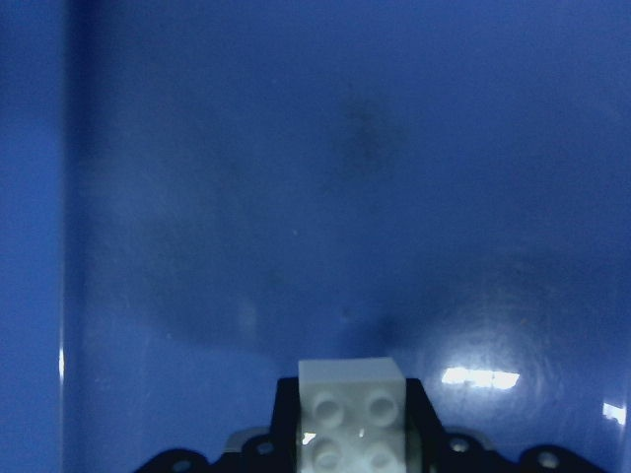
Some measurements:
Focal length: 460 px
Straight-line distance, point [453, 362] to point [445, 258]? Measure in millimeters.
around 38 mm

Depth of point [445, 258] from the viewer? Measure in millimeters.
around 162 mm

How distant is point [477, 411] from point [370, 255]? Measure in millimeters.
around 70 mm

